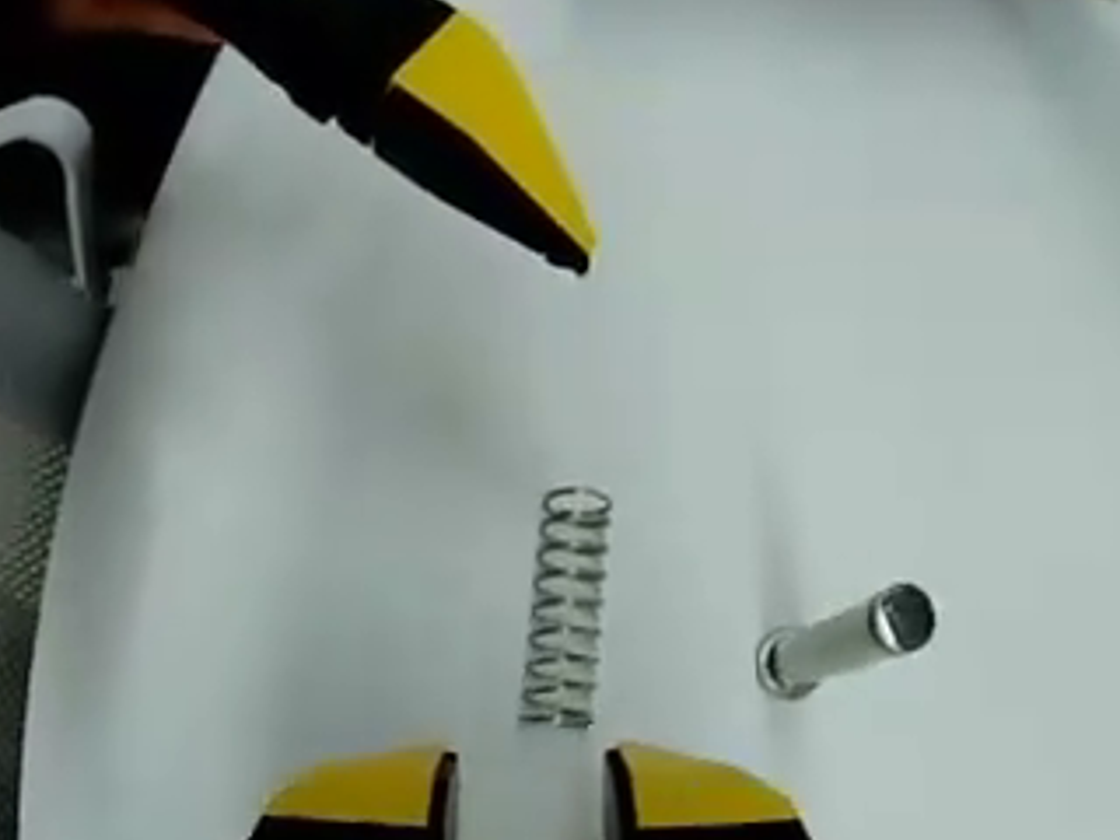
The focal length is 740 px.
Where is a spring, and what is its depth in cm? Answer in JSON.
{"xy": [565, 603], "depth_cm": 15.9}
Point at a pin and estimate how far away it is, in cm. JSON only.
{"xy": [859, 642], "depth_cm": 10.5}
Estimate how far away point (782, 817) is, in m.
0.077
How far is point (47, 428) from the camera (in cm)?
18.1
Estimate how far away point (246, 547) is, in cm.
16.7
